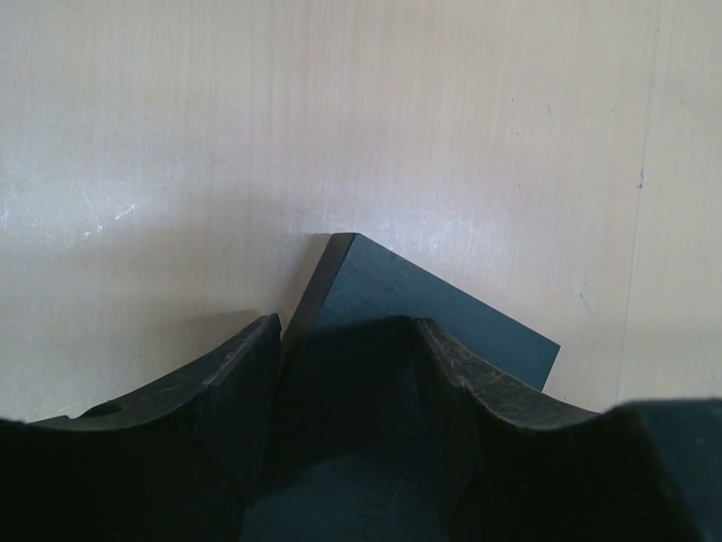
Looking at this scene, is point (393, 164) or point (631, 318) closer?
point (393, 164)

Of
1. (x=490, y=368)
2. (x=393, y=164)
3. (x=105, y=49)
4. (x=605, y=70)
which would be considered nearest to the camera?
(x=490, y=368)

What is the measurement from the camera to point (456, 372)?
9.4 centimetres

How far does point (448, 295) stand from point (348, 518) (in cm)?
8.3

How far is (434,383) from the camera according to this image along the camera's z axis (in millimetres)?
104

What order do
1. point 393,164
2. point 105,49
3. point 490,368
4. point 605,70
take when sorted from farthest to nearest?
1. point 605,70
2. point 393,164
3. point 105,49
4. point 490,368

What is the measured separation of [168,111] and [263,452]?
10.8 centimetres

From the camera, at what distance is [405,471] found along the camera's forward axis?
0.152m

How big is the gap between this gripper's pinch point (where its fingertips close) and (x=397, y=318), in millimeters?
17

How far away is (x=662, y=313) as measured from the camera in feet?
0.757

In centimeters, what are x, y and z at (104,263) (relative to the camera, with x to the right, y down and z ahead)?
(-8.1, -0.4, 13.6)

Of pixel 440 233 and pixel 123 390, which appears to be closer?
pixel 123 390

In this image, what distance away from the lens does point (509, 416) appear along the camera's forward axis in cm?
6.8

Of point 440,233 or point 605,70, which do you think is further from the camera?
point 605,70

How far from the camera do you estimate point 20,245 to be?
12.8 centimetres

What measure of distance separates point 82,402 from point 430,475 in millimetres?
117

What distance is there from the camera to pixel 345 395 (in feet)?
0.475

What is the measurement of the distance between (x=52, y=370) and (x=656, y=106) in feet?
0.915

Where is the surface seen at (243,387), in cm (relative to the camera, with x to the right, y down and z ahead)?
(-2.8, 2.5, 10.1)

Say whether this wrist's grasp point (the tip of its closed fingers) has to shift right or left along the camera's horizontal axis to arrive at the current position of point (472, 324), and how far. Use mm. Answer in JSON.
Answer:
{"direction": "right", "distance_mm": 45}

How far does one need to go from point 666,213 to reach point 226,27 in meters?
0.223

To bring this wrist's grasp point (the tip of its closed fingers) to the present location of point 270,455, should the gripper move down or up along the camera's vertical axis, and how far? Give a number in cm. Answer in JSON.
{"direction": "down", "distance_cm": 4.0}

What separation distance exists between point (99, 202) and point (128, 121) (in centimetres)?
2.7

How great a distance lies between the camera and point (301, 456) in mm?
141

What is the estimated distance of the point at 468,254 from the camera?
0.184m

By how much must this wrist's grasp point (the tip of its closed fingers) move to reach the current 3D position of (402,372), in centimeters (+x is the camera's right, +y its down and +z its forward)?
(1.9, 1.6, 0.1)

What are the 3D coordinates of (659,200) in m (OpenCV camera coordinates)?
(0.151, -0.039, 0.223)
